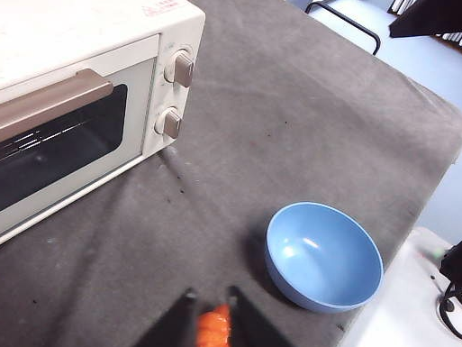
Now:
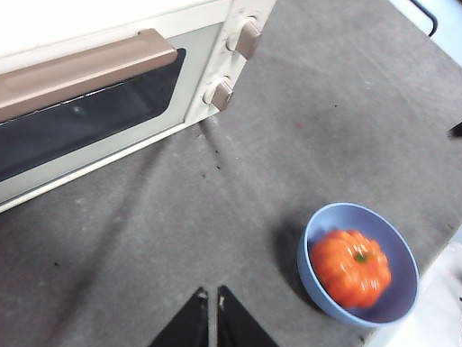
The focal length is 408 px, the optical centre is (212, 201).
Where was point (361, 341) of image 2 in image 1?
[341, 329]
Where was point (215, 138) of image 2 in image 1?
[176, 165]
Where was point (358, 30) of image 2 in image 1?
[298, 53]
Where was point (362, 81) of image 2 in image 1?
[307, 97]
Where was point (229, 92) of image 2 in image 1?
[177, 119]
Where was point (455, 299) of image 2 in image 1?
[426, 278]
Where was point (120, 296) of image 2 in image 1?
[99, 321]
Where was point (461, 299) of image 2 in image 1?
[432, 277]
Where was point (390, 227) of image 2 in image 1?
[349, 219]
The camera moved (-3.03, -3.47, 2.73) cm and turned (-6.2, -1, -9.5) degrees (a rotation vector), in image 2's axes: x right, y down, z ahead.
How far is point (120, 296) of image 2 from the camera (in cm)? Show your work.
Match in image 1: (99, 321)
Lens distortion: small
Corrected for the turn = (99, 321) rotated by (6.2, 1, 9.5) degrees = (95, 255)
Parallax in y = 255 - 296 = -41 px
Pixels from centre = 255 - 201 = 54 px
Depth = (focal length * move down - pixels from centre * move ahead) / parallax = (408 * (-3.47) - 54 * 2.73) / (-41) = (-1415.76 - 147.42) / (-41) = -1563.18 / (-41) = 38.1 cm
